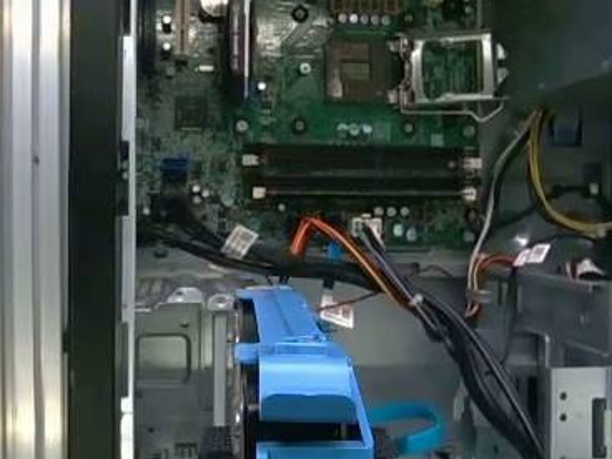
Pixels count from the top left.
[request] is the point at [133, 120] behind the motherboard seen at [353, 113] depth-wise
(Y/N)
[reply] N.
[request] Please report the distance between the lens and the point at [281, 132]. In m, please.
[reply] 0.436 m.
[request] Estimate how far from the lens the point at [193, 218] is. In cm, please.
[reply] 37.0 cm.
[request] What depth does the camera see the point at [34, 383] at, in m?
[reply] 0.428 m.
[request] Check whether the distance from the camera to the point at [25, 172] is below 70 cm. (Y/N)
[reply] Y.
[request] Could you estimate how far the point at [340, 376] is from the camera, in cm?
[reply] 12.1 cm.
